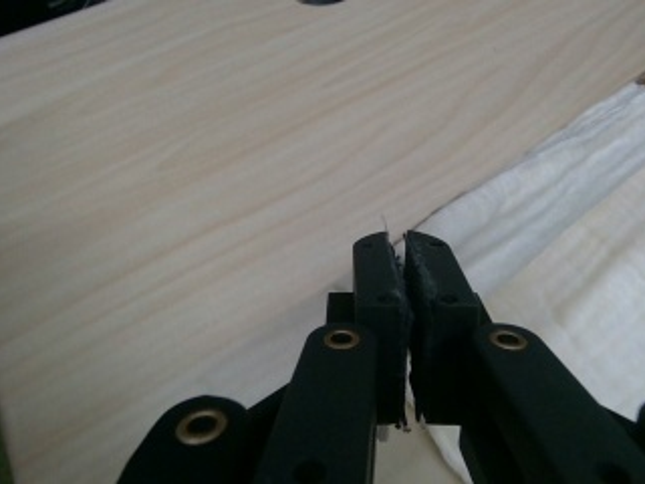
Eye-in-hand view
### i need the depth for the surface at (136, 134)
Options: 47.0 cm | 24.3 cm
24.3 cm

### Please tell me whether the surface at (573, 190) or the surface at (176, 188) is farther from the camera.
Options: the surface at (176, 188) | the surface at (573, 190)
the surface at (176, 188)

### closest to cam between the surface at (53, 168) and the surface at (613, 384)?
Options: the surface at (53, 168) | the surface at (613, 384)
the surface at (613, 384)

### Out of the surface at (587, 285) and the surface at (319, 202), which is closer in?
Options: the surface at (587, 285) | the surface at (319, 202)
the surface at (587, 285)

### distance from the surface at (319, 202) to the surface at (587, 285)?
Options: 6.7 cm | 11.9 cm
11.9 cm

